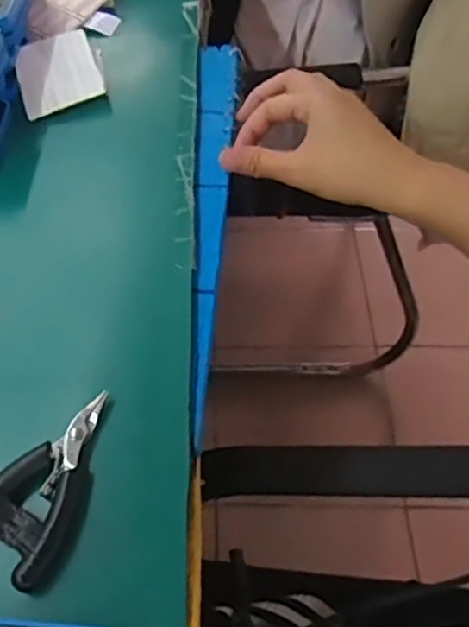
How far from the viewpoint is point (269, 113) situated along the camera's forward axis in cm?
44.5

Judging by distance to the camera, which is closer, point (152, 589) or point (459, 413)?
point (152, 589)

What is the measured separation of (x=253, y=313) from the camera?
147.5 cm

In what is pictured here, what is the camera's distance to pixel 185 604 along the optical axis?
29.2 cm

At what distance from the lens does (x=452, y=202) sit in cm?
40.7

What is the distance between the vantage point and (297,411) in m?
1.205

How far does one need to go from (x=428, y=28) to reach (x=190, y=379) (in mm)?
579

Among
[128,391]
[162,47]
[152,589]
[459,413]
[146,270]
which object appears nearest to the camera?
[152,589]

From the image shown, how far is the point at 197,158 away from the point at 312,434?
32.71 inches

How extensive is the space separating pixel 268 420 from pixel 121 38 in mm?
775

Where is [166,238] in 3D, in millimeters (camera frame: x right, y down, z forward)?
(-44, -47, 401)

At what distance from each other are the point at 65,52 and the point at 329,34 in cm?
37.8

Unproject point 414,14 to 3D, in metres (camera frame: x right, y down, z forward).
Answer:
(0.204, -0.348, 0.773)

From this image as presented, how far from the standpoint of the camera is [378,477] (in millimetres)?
456

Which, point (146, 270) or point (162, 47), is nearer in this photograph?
point (146, 270)

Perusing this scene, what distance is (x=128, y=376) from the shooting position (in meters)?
0.351

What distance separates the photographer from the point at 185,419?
1.088ft

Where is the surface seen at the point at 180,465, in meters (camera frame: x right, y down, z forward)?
(-0.028, 0.076, 0.322)

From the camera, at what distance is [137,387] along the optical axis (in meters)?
0.346

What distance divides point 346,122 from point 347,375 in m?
0.883

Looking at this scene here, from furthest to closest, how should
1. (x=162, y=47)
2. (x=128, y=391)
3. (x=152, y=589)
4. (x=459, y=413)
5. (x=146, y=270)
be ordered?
(x=459, y=413) > (x=162, y=47) > (x=146, y=270) > (x=128, y=391) > (x=152, y=589)

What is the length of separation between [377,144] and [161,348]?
0.186 meters
